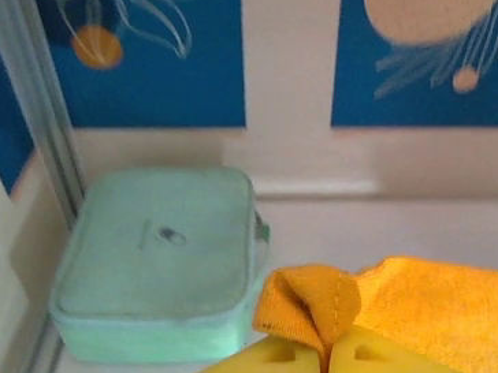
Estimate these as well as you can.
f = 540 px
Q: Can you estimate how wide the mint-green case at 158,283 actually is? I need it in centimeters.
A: 23.5 cm
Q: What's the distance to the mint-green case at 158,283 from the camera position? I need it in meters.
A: Depth: 0.625 m.
